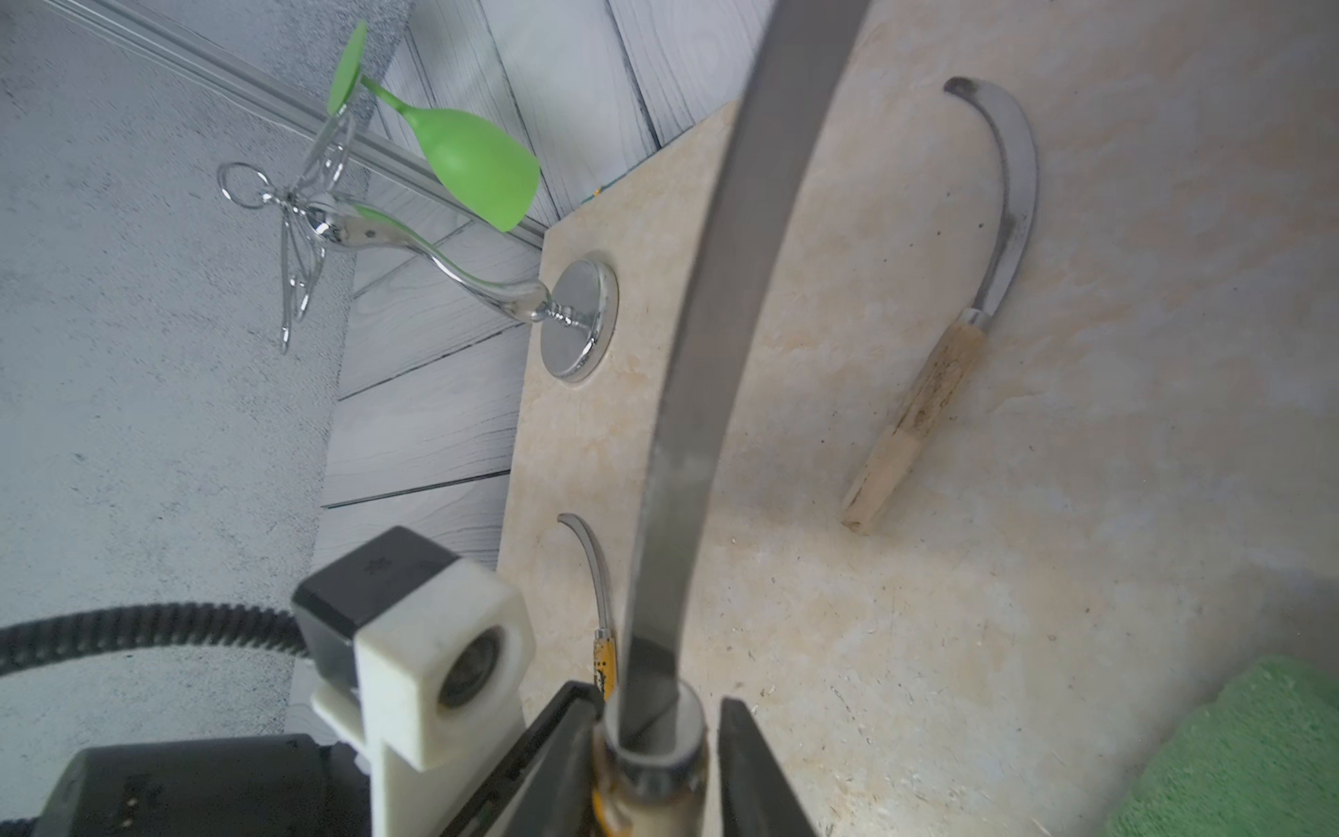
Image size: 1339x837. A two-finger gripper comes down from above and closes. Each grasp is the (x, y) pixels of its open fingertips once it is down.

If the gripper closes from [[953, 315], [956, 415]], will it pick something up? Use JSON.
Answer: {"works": false, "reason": "finger_hits_object"}

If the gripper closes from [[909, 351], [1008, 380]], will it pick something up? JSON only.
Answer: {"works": true}

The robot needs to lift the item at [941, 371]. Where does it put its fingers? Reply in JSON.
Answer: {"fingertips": [[904, 382], [972, 411]]}

